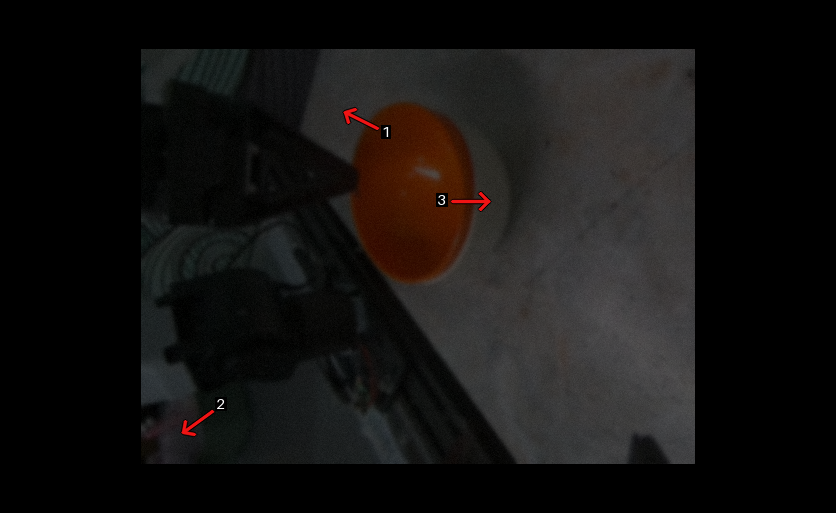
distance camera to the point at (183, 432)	0.732 m
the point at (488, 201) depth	0.262 m
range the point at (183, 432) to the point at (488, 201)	0.645 m
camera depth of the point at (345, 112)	0.517 m
